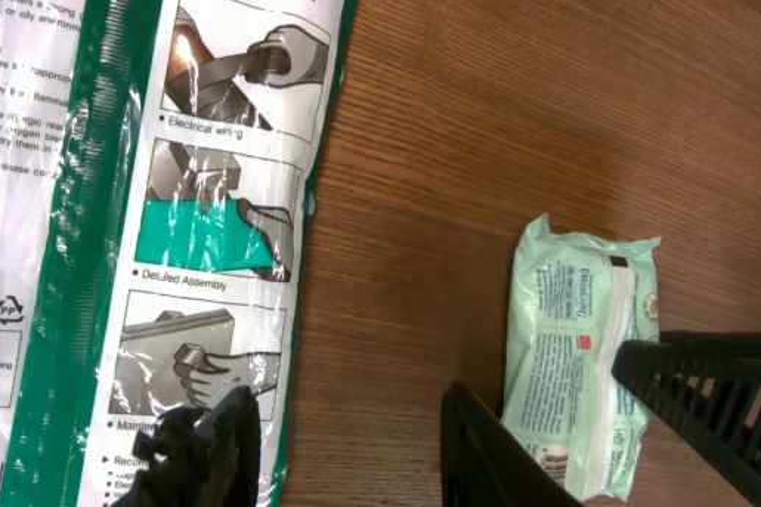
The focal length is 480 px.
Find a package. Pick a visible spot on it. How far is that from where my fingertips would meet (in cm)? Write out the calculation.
Where the fingertips would meet: pixel (349, 412), depth ≈ 9.5 cm
Package: pixel (210, 68), depth ≈ 14.9 cm
Ahead = object depth − fingertip depth = 14.9 − 9.5 = 5.4 cm
Right of the fingertips ≈ -4.4 cm
Down from the fingertips ≈ -8.8 cm
Distance = √(ahead² + right² + down²) = √(5.4² + (-4.4)² + (-8.8)²) = 11.2 cm
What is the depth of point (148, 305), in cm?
14.7
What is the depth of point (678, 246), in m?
0.245
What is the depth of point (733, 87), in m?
0.252
